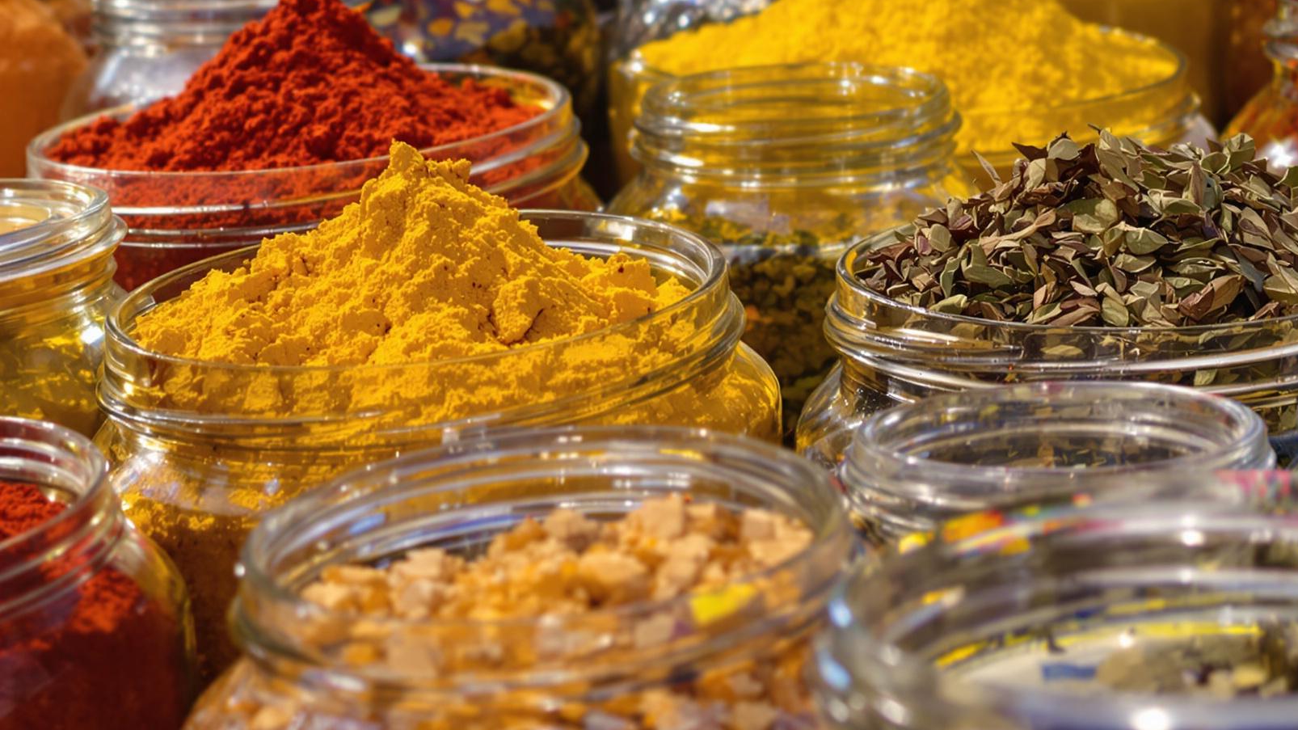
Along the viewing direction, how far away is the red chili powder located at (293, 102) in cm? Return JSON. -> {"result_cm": 57.6}
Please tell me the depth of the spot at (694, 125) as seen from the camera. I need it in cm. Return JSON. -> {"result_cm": 56.3}
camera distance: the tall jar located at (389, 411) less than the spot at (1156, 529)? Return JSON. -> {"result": false}
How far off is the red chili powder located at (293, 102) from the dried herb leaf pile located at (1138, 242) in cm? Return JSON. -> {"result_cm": 18.2}
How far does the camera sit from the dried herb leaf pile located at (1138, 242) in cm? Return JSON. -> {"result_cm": 50.4}
